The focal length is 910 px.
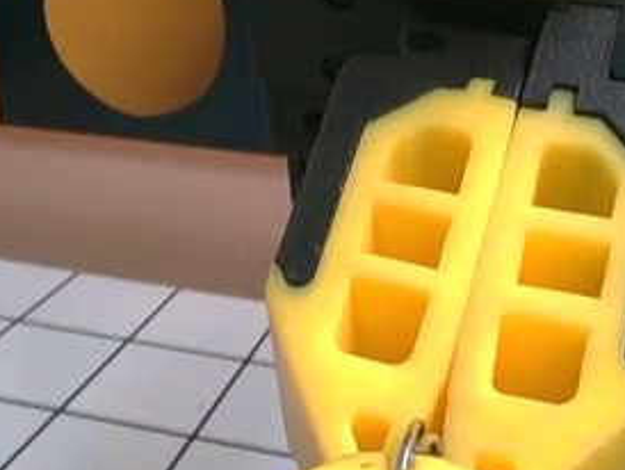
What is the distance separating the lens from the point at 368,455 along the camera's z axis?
9.1cm

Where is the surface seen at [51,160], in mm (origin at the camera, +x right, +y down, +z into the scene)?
(-251, -73, 889)

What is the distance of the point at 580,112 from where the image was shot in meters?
0.119

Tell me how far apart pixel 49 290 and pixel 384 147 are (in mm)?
728

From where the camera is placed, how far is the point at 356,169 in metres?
0.121

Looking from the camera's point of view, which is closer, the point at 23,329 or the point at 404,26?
the point at 404,26

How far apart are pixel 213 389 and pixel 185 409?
0.031 metres

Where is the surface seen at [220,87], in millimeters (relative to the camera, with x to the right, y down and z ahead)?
(-82, -132, 808)

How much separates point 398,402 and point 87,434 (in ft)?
1.814

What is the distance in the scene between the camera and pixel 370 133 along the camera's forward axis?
0.406 feet

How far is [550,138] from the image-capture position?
118 millimetres

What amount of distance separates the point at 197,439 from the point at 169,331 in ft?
0.482

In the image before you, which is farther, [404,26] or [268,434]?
[268,434]

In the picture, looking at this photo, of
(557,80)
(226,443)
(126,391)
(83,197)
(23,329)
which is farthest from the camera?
(83,197)

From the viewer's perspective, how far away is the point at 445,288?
0.110 m

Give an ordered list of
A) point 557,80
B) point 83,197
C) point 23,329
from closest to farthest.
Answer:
1. point 557,80
2. point 23,329
3. point 83,197

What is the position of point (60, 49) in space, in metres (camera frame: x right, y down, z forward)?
(-0.232, -0.172, 0.840)

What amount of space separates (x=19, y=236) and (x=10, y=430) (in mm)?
345

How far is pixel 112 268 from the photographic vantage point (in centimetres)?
90.6

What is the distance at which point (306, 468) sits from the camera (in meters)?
0.112

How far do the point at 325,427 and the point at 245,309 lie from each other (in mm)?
683

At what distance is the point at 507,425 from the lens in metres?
0.101
